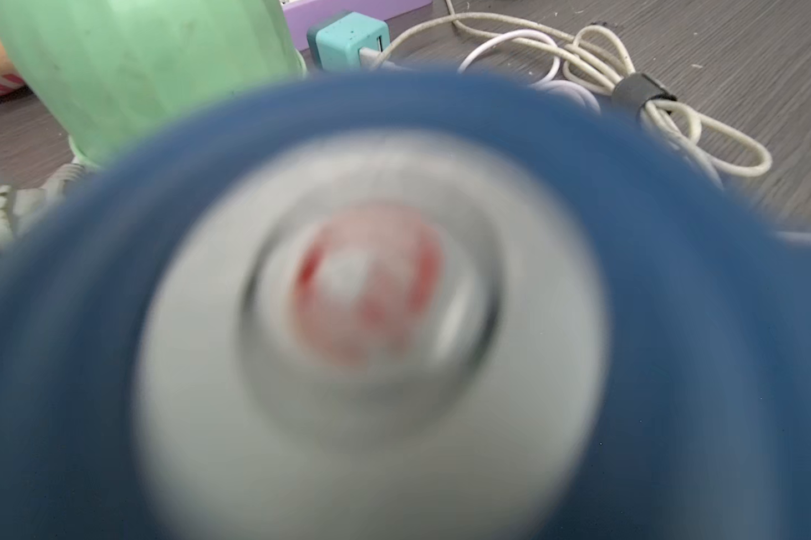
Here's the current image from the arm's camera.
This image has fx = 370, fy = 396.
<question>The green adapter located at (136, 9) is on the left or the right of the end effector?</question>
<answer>Left.</answer>
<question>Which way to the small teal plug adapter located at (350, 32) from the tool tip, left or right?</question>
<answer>Left.</answer>
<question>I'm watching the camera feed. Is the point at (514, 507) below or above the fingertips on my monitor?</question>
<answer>Below.</answer>
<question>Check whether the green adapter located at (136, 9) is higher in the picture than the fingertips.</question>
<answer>Yes.</answer>
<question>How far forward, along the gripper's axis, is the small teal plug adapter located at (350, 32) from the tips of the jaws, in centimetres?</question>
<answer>Around 20.5 cm.</answer>
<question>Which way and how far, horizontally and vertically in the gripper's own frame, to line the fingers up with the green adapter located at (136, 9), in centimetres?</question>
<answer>7.0 cm to the left / 9.1 cm up.</answer>
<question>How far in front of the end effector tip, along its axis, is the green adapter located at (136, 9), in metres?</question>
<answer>Around 0.052 m.</answer>
